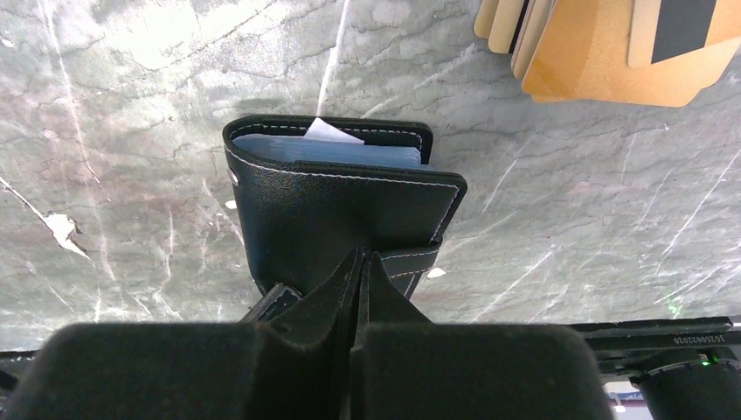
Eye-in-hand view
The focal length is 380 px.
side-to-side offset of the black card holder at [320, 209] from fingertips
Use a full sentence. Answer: For the fingers to line up with the black card holder at [320, 209], the hand should shift 0.6 inches to the left.
